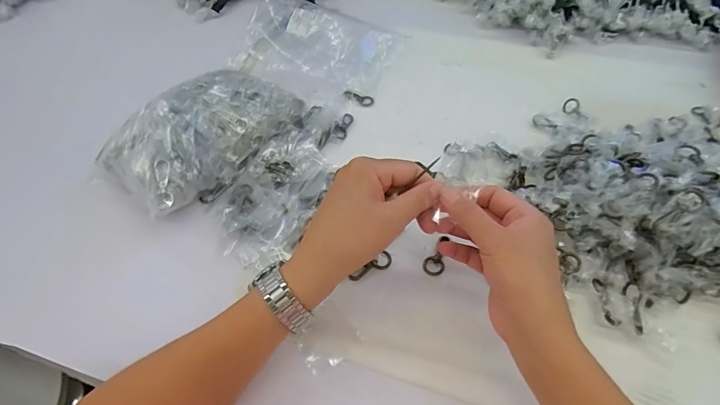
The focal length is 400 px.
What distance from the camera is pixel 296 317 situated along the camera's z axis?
318 mm

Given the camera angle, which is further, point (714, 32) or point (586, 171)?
point (714, 32)

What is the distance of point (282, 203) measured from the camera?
453 millimetres

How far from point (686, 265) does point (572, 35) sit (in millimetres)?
448

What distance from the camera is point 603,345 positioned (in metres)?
0.363

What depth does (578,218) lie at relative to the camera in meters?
0.401

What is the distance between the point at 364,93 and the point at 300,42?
14.4cm

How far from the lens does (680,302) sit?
38.5cm

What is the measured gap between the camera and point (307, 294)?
317 millimetres

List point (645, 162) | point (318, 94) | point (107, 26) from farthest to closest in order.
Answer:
1. point (107, 26)
2. point (318, 94)
3. point (645, 162)

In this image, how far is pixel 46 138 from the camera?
1003 mm

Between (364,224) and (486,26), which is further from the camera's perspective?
(486,26)

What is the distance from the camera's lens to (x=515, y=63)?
641 millimetres

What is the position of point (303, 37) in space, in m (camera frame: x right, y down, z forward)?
(-0.092, -0.269, 0.647)

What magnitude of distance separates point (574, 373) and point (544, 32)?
57.3cm

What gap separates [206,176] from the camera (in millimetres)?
480

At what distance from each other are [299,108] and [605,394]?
0.448 metres

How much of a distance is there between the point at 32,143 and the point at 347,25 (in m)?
0.983

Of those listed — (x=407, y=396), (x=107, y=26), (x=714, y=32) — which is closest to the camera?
(x=407, y=396)

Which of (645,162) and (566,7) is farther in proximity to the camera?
(566,7)

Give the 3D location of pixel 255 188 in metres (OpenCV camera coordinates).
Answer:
(-0.129, -0.017, 0.487)

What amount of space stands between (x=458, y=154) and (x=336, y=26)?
31.6cm

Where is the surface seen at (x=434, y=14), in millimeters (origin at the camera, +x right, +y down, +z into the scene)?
(144, -363, 765)
